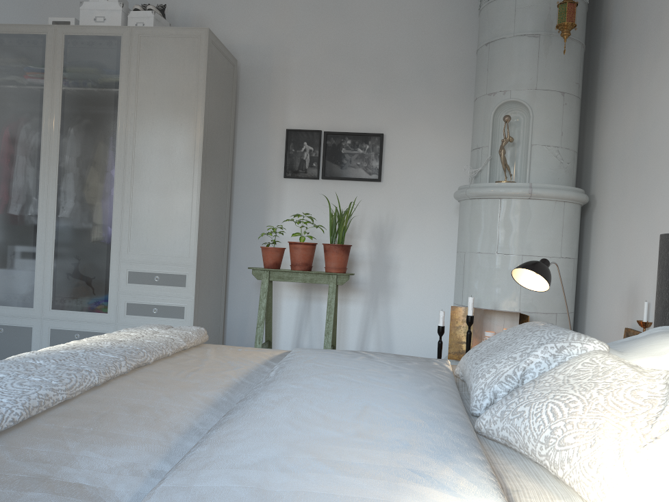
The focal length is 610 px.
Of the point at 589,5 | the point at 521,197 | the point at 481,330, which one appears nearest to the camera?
the point at 521,197

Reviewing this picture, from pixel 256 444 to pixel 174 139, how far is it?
289cm

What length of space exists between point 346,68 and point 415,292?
162cm

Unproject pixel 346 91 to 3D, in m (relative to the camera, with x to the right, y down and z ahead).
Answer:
(0.09, -1.11, 4.25)

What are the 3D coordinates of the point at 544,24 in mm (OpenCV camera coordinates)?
(1167, -1262, 3392)

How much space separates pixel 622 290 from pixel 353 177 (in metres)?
1.91

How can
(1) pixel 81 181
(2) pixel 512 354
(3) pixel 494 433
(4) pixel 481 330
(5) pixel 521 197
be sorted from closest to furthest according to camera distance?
1. (3) pixel 494 433
2. (2) pixel 512 354
3. (5) pixel 521 197
4. (4) pixel 481 330
5. (1) pixel 81 181

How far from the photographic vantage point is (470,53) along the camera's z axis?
415 cm

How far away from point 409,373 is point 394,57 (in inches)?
122

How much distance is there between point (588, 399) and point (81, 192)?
594cm

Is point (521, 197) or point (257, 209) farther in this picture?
point (257, 209)

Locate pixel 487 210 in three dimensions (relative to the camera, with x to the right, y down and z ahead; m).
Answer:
(0.87, -0.23, 3.44)

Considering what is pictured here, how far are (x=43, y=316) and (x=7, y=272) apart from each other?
3.26 m

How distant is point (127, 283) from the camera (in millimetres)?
3653

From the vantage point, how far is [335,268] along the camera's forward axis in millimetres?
3721

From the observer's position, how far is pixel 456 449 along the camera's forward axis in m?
1.07

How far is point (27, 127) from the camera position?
6516 millimetres

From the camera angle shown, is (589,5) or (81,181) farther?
(81,181)

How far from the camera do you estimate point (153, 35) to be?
3.64 meters

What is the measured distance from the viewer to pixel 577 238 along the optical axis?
3496 mm

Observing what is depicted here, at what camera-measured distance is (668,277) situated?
2118 mm

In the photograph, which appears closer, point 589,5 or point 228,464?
point 228,464

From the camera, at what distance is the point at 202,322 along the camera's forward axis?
3.78m
